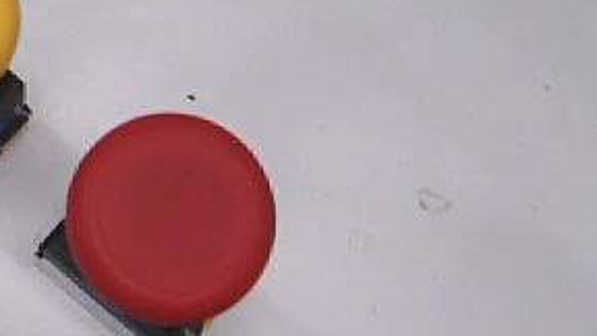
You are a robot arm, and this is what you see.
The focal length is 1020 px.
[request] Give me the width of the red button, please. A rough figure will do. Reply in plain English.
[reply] Close to 38 millimetres.
